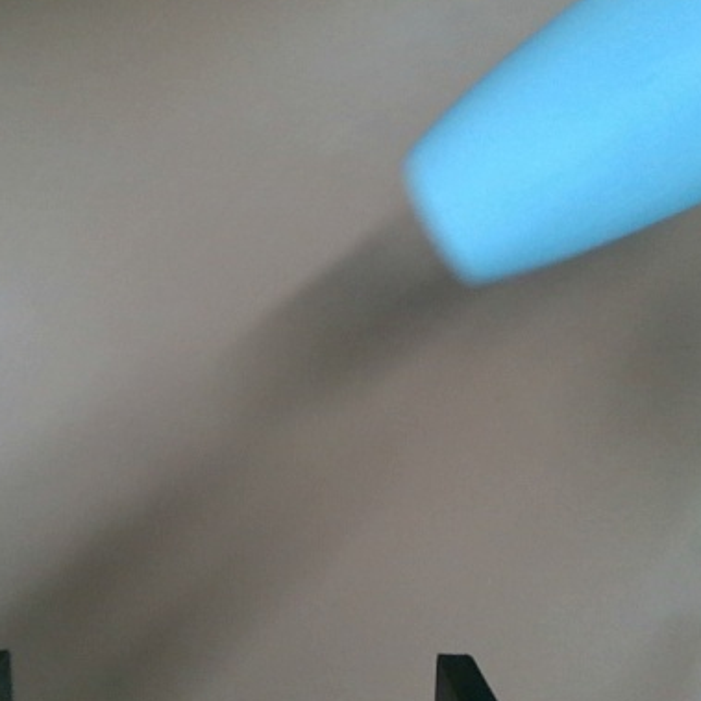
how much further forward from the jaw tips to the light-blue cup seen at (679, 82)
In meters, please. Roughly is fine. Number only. 0.06
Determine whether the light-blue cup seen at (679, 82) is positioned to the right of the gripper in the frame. yes
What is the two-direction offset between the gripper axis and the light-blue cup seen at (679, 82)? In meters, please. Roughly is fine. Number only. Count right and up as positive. 0.13, 0.15
